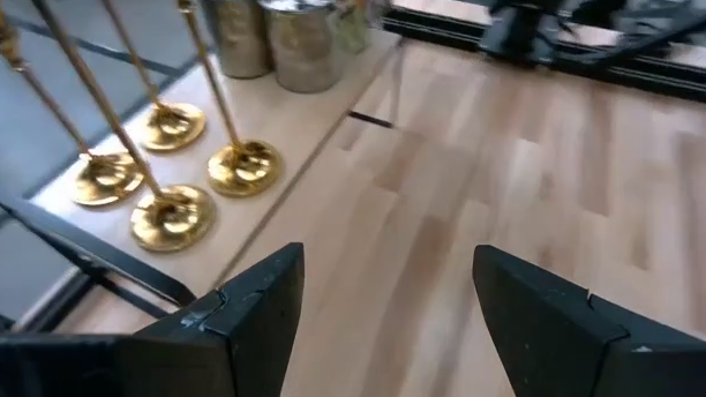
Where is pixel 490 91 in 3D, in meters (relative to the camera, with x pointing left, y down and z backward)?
(-0.236, -0.182, -0.635)

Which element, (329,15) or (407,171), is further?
(407,171)

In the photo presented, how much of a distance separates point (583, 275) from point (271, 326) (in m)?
0.457

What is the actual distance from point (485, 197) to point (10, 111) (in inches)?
101.17

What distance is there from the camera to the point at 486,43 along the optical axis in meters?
0.684

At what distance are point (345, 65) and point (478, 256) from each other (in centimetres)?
37.8

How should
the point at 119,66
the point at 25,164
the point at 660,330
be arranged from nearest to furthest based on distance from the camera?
the point at 660,330
the point at 25,164
the point at 119,66

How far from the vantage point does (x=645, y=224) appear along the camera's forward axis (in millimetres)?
469

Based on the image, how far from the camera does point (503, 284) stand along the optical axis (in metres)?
0.088

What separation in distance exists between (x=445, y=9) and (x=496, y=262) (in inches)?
32.59

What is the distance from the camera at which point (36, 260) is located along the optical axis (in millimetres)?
1473

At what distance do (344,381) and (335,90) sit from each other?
11.93 inches

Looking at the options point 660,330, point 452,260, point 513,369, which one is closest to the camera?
point 660,330

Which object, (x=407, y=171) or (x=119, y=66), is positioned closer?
(x=407, y=171)

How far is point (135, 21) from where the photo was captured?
8.392 ft

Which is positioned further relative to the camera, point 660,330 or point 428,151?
point 428,151

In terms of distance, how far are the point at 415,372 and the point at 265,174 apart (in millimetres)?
244

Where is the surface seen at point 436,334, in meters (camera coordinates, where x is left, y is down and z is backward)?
(-0.089, 0.144, -0.393)

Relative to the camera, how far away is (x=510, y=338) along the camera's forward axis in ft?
0.280

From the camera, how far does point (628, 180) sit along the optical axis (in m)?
0.512

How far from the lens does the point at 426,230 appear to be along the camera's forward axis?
471 millimetres

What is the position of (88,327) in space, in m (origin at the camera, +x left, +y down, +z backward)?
(0.289, 0.141, -0.405)

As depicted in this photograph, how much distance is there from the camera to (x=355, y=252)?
45.5cm
